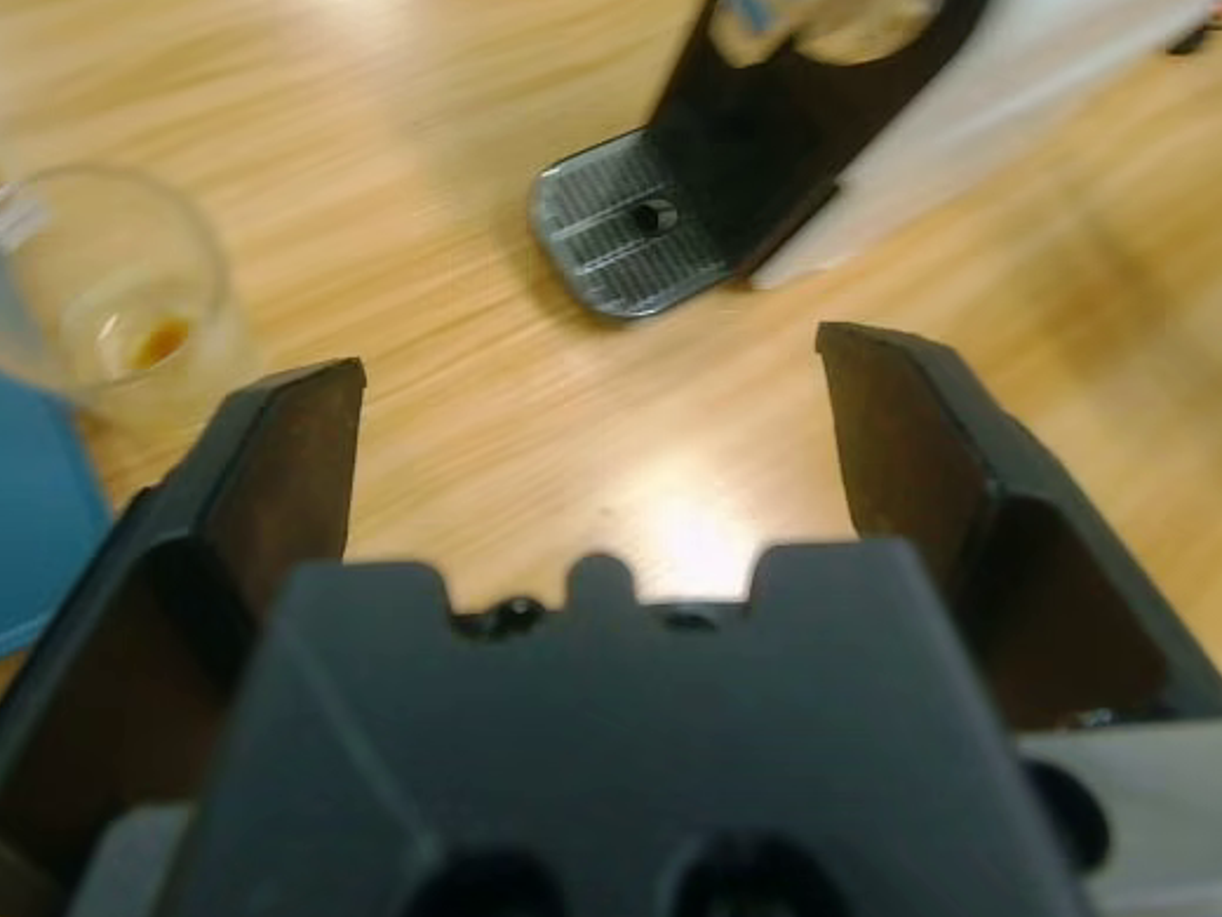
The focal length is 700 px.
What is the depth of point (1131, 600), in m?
0.063
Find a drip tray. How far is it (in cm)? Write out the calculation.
Pixel: (619, 229)
Edge pixels: (572, 155), (667, 307)
Span in the image = √((667 - 572)² + (307 - 155)²) = 179 px
True span ≈ 8.3 cm
Depth = focal length × true span / span in the image = 700 × 8.3 / 179 = 32.5 cm
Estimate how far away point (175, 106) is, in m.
0.309
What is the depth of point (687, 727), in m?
0.046
